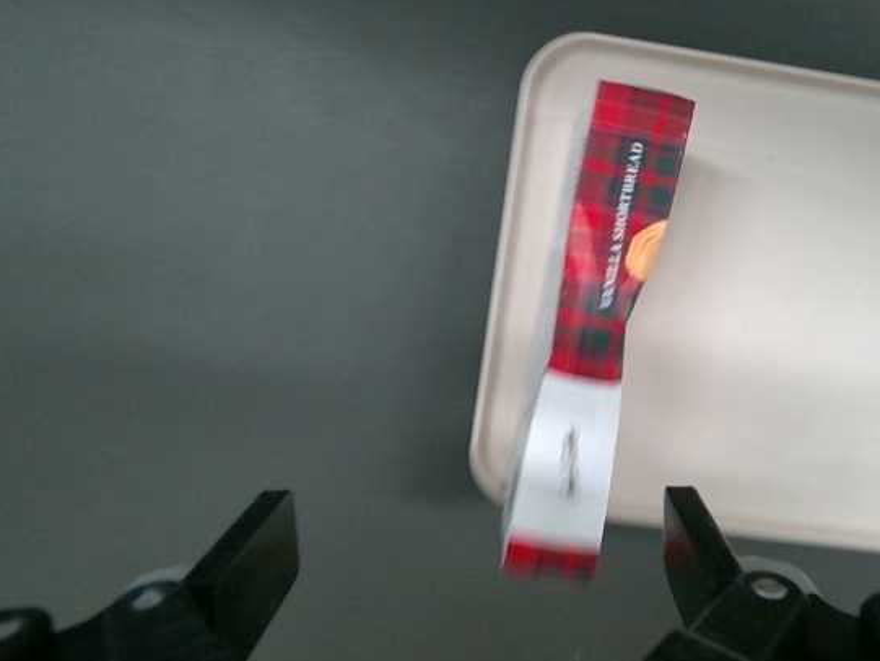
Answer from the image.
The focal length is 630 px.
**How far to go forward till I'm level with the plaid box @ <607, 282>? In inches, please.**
Roughly 4.0 inches.

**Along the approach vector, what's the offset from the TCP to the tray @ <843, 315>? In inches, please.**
About 8.5 inches.

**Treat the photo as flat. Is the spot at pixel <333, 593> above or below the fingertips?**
In the photo, the spot at pixel <333, 593> is below the fingertips.

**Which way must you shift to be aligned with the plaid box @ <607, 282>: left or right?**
Right, I think.

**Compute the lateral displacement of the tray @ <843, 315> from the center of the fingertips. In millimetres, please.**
Estimate: 207 millimetres to the right.

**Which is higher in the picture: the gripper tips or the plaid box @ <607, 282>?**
In the picture, the plaid box @ <607, 282> appears higher than the gripper tips.

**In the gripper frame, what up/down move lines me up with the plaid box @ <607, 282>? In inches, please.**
It's 1.5 inches up in the gripper's frame.

